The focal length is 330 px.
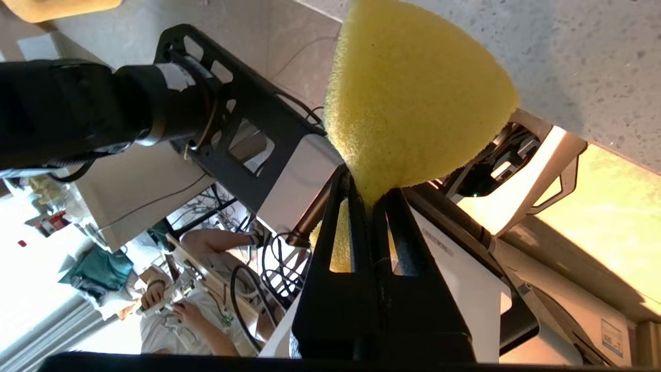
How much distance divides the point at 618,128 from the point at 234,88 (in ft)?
1.18

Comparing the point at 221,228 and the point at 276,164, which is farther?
the point at 221,228

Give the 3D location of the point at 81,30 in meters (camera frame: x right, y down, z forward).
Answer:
(-1.647, -1.029, 2.196)

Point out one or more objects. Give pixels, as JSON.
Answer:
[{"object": "yellow sponge", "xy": [413, 104]}]

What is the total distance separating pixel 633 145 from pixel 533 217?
1111mm

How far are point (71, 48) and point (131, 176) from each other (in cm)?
164.2

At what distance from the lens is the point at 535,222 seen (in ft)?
3.85

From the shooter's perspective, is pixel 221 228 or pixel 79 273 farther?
pixel 79 273

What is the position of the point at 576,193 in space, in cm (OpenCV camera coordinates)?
(78.4, 2.3, 105.8)

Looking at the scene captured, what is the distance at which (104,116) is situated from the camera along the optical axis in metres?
0.29

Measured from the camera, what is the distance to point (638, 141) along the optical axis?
0.20m

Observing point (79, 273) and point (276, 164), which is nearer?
point (276, 164)

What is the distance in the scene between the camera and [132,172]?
4.844 ft

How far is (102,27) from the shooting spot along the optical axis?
6.710 feet

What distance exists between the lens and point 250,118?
40.0 centimetres

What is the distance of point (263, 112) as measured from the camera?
391 mm

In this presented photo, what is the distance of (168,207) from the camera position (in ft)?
4.95

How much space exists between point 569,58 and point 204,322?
195.4 cm
